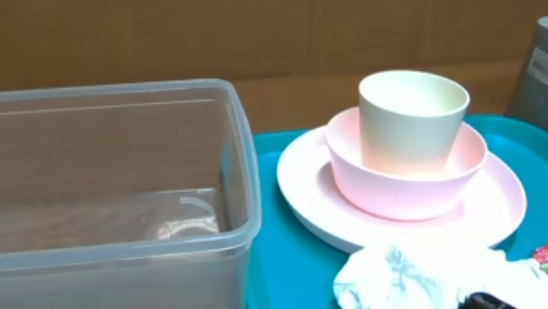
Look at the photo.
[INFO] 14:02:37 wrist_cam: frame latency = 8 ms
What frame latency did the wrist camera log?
The logged frame latency was 8 ms.
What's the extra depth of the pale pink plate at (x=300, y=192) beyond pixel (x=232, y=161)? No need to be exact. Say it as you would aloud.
Six centimetres.
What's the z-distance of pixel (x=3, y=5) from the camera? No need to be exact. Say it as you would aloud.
Fifty-two centimetres.
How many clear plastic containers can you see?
There is one clear plastic container.
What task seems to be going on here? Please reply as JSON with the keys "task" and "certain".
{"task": "possibly tidying or sorting tableware", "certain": false}
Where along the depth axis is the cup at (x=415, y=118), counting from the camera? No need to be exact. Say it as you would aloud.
Thirty-three centimetres.
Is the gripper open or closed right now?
Can't tell from this view
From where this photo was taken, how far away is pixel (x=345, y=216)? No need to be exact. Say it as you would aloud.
Thirty-six centimetres.
